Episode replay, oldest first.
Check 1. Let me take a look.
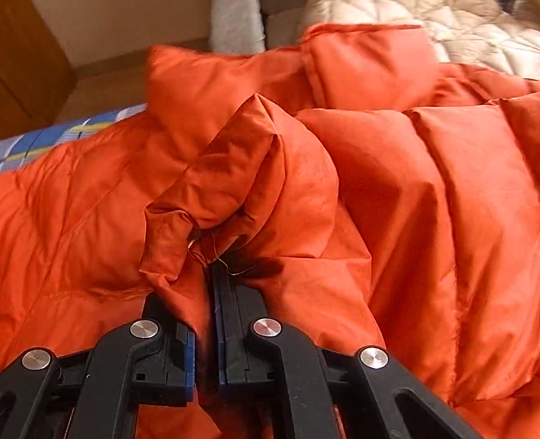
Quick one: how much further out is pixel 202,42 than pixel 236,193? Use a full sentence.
The depth gap between pixel 236,193 and the farther pixel 202,42 is 1.099 m.

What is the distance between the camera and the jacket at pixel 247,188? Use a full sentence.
Along the camera's viewing axis, the jacket at pixel 247,188 is 0.092 m out.

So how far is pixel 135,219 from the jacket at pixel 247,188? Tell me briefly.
Straight-line distance, pixel 135,219 to the jacket at pixel 247,188: 0.123 m.

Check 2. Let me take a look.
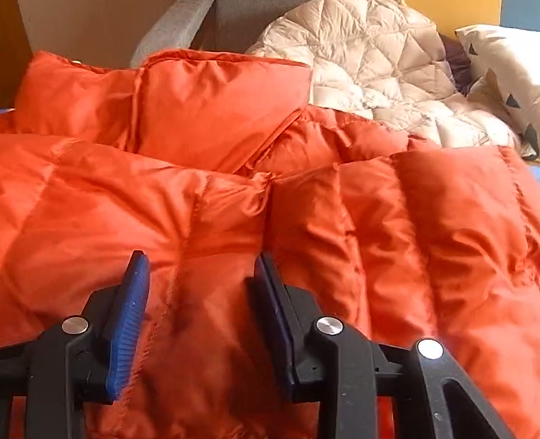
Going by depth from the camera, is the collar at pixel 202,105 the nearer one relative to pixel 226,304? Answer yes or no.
no

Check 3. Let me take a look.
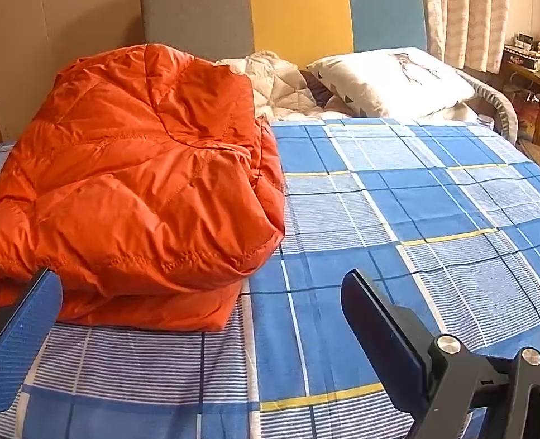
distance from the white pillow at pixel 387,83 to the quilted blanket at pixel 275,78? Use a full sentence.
Measured point to point, the white pillow at pixel 387,83 and the quilted blanket at pixel 275,78 are 0.344 m apart.

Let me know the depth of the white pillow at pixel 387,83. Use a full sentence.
The camera is separated from the white pillow at pixel 387,83 by 0.859 m.

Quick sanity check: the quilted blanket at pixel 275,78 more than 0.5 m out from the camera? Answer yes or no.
yes

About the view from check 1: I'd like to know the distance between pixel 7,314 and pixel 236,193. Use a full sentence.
The vector from pixel 7,314 to pixel 236,193 has a length of 0.181 m.

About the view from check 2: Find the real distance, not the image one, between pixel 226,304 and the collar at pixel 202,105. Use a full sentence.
The estimated distance from the collar at pixel 202,105 to pixel 226,304 is 0.125 m.

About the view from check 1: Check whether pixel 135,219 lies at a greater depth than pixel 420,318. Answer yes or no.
yes

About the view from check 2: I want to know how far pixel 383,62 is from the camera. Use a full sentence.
Along the camera's viewing axis, pixel 383,62 is 0.581 m out.

